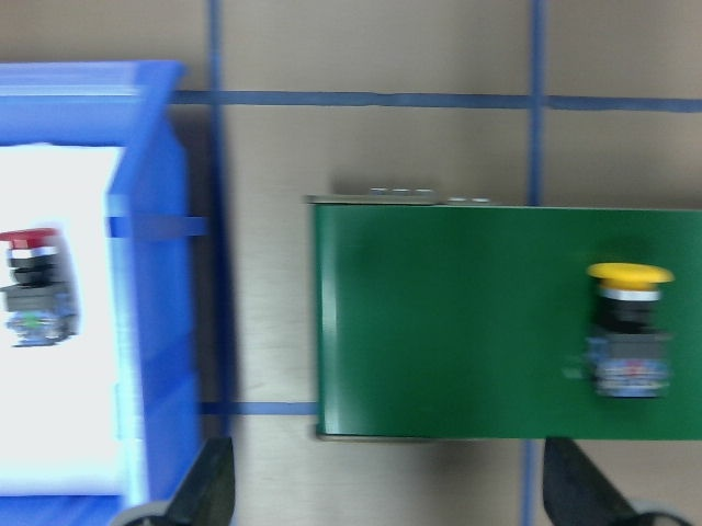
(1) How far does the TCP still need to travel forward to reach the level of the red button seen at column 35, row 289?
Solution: about 19.1 centimeters
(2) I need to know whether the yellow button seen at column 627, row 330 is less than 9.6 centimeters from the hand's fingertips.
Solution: no
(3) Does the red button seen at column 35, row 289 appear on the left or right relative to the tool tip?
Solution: left
